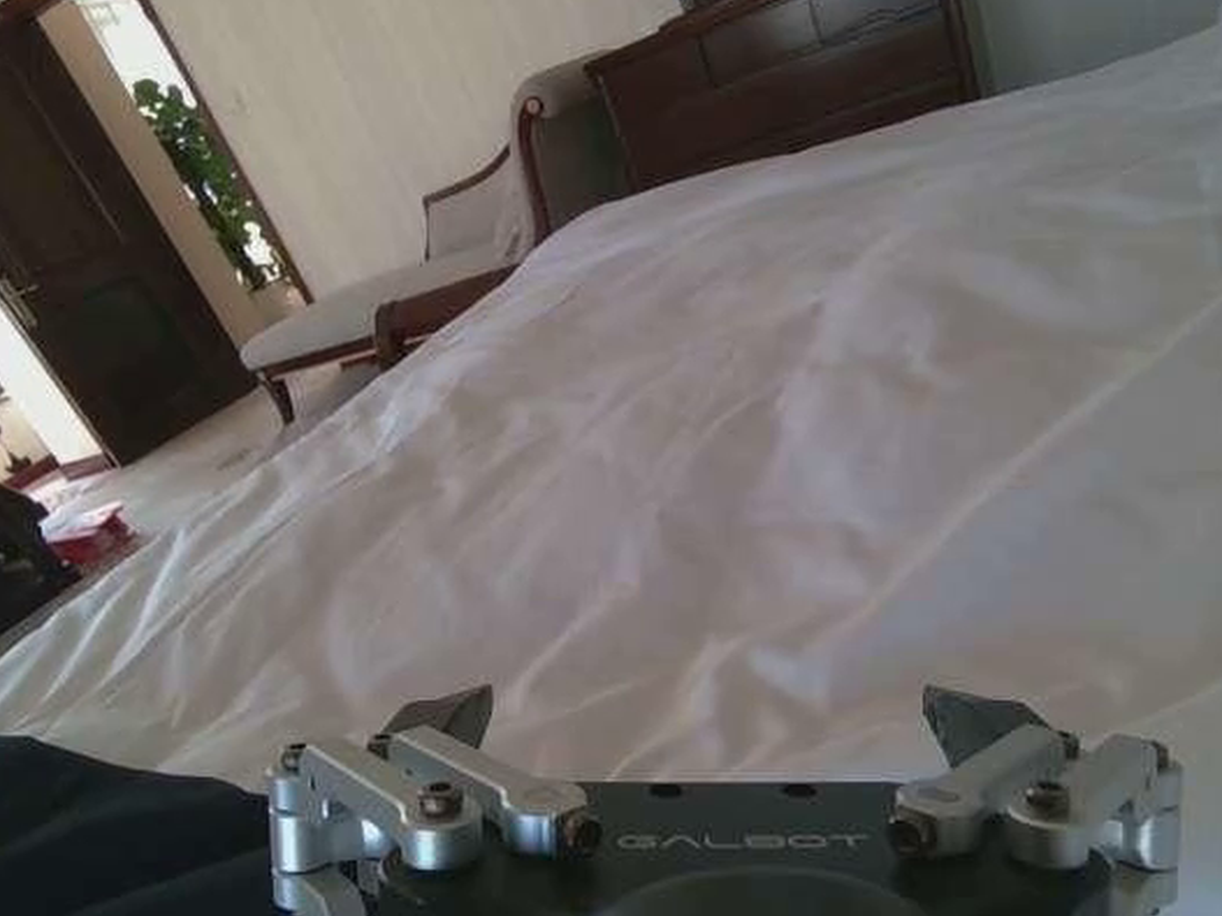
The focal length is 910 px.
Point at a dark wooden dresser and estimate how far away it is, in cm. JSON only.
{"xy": [840, 47], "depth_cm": 265.6}
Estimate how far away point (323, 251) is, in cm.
435.8
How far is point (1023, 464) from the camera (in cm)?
42.4
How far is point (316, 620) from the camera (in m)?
0.568
